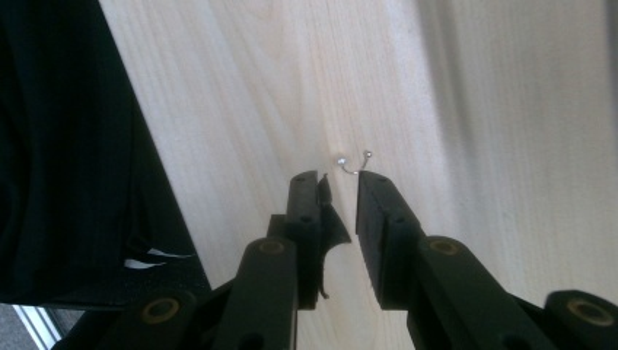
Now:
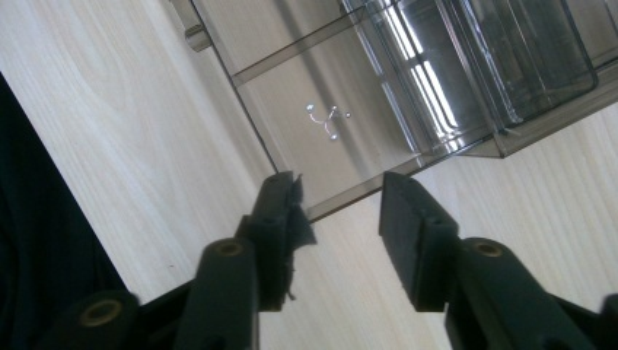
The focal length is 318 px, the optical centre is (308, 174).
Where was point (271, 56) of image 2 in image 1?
out of view
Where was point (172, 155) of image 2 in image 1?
[309, 35]
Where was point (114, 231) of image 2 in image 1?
[182, 149]
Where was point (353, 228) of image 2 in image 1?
[562, 217]
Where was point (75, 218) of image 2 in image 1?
[100, 117]
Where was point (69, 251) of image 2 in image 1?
[88, 164]
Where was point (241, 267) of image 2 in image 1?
on the gripper
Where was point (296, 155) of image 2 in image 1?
[519, 80]
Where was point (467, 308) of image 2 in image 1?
on the gripper
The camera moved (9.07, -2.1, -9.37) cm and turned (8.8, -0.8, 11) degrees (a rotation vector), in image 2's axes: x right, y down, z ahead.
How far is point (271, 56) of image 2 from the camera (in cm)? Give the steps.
Match in image 1: out of view, so can't triangulate
Estimated depth ≈ 22.0 cm
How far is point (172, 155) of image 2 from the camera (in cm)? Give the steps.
Match in image 1: (309, 35)
Lens distortion: small
Corrected for the turn = (309, 35) rotated by (-8.8, 0.8, -11) degrees = (293, 91)
Disparity in x = 293 - 172 = 121 px
Pixels from centre = 293 - 308 = -15 px
Depth = (focal length · move right - pixels from centre · move ahead) / disparity = (318 · 9.07 - (-15) · (-9.37)) / 121 = (2884.26 - 140.55) / 121 = 2743.71 / 121 = 22.7 cm
